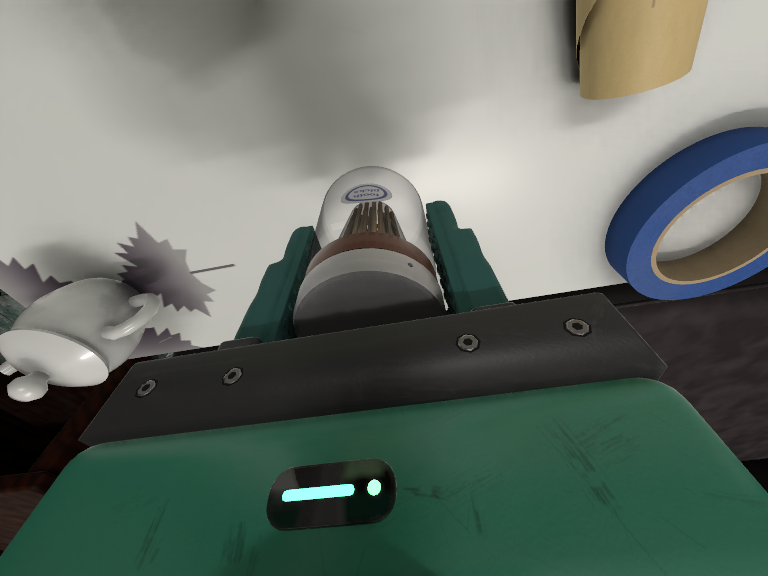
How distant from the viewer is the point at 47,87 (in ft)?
0.510

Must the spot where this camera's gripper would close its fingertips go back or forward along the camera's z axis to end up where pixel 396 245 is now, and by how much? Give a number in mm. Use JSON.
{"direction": "back", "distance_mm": 54}

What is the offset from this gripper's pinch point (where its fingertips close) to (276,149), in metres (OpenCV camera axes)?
(-0.057, -0.053, 0.027)

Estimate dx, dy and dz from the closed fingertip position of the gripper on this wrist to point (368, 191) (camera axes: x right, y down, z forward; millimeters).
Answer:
(-1, -11, -28)

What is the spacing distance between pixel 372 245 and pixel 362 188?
4.2 cm

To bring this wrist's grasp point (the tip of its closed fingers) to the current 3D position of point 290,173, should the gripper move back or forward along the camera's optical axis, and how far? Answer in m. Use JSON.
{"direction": "forward", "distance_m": 0.036}

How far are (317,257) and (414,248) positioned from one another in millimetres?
33

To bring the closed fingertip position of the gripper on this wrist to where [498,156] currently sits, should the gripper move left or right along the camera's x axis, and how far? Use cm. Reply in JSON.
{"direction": "right", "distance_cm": 7.5}

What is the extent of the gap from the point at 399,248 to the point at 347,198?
0.040m

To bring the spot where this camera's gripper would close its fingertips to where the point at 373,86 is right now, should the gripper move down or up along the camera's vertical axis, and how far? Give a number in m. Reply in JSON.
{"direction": "up", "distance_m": 0.078}

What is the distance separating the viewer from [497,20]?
0.468ft

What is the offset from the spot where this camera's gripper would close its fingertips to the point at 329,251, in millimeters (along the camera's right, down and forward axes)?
(-12, 16, -53)

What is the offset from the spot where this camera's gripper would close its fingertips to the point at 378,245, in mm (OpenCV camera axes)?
(4, 15, -56)

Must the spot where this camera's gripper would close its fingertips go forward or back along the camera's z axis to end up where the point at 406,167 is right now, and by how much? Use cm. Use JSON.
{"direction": "forward", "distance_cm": 3.5}

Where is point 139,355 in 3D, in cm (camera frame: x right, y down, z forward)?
(-23.7, 6.5, 29.2)

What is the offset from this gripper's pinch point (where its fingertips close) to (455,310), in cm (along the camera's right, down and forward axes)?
(2.7, 3.4, -6.0)

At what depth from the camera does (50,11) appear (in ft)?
0.451

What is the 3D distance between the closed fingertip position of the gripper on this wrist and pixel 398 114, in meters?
0.071

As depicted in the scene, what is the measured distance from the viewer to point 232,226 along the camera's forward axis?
208mm

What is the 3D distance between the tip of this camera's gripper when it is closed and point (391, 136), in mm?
65
